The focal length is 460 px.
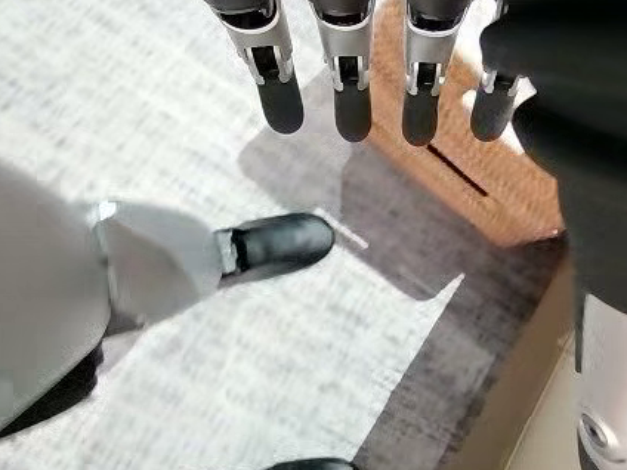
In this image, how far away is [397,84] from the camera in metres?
0.438

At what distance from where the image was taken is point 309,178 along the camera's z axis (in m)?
0.564

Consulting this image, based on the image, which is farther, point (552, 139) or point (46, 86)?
point (46, 86)

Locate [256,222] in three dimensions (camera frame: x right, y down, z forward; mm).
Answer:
(-61, -15, 525)

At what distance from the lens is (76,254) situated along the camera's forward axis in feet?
0.638

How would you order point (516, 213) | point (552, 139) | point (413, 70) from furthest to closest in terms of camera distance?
point (516, 213) > point (413, 70) > point (552, 139)

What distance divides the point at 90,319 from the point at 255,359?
34.1cm

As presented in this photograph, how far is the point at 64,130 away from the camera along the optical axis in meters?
0.547

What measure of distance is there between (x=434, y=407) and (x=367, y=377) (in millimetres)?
89

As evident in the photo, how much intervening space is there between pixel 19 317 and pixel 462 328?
48.9cm

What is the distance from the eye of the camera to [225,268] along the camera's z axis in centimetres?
48.6

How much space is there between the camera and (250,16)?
0.398 feet

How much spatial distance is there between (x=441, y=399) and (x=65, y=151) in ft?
1.675

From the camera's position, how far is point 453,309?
0.553m

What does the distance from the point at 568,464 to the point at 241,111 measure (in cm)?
48.8

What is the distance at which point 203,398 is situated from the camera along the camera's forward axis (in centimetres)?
51.8

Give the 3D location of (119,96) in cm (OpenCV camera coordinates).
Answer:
(-21.8, -15.8, 55.8)

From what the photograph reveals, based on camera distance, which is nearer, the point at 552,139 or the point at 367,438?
the point at 552,139

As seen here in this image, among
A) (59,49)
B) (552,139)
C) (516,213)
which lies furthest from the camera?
(59,49)

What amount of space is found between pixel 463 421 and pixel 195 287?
1.249 feet

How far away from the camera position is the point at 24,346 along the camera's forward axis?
0.515 ft

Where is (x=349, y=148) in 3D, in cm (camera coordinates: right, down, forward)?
(4.7, -11.0, 57.4)
